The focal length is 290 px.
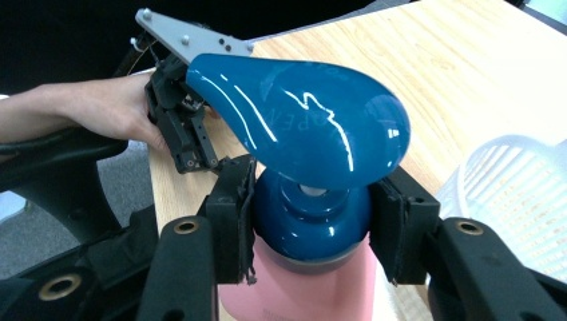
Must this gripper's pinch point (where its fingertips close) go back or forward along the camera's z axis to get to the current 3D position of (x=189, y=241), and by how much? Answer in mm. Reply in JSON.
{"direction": "back", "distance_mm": 50}

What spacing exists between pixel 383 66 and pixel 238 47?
23.7 cm

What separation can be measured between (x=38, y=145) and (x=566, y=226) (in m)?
0.47

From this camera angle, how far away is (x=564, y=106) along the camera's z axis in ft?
1.12

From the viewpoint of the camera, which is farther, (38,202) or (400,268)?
(38,202)

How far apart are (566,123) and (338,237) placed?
0.40 metres

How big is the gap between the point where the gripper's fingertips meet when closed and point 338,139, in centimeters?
5.5

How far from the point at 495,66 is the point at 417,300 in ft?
1.10

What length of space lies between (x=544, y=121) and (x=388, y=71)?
18.4cm

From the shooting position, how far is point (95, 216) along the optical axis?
17.17 inches

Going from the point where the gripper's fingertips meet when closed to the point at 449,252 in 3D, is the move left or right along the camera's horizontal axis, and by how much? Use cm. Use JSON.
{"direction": "right", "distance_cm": 2.7}

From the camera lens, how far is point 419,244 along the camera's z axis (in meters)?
0.08

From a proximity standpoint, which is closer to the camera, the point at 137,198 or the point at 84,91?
the point at 84,91

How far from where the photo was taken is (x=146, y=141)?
280 millimetres

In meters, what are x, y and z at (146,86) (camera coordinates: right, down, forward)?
(-0.123, -0.067, 0.261)

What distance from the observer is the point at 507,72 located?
37.9 cm

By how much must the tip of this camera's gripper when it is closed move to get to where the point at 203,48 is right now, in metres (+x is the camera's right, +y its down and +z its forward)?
(-0.069, -0.091, 0.107)

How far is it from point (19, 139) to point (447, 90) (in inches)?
18.90

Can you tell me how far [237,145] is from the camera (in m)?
0.33

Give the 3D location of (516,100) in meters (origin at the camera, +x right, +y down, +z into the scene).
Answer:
(0.283, -0.072, 0.349)

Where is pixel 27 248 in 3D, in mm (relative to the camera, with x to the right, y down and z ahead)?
(-911, 314, 1029)

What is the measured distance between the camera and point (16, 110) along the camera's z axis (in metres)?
0.27

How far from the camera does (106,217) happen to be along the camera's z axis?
0.45 metres

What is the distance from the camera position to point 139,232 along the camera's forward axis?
333 millimetres

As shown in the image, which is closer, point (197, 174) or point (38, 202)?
point (197, 174)

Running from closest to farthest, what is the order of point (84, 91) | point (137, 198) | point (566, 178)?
1. point (566, 178)
2. point (84, 91)
3. point (137, 198)

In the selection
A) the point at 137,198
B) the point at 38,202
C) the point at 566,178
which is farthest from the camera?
the point at 137,198
